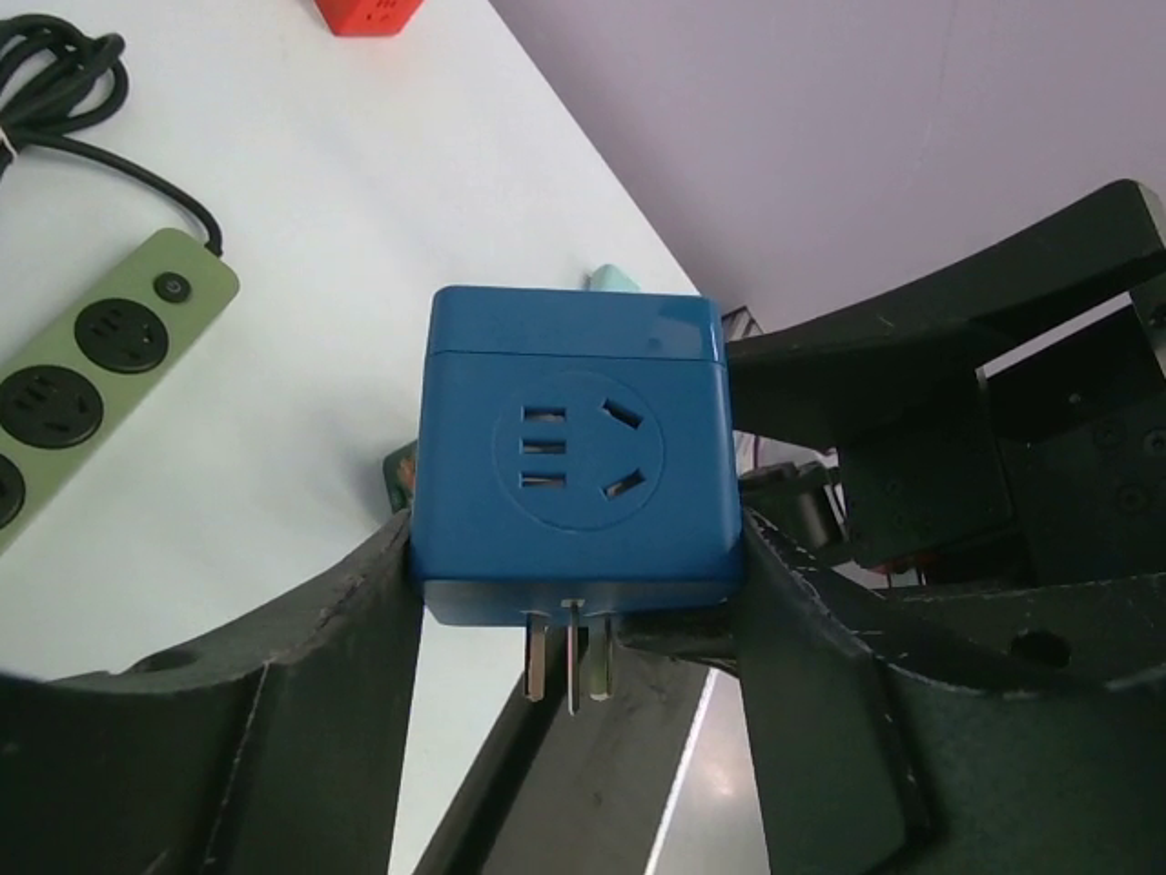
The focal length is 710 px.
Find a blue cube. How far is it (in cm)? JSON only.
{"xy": [576, 478], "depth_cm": 13.1}
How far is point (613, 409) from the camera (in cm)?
13.8
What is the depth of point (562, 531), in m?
0.13
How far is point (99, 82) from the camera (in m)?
0.37
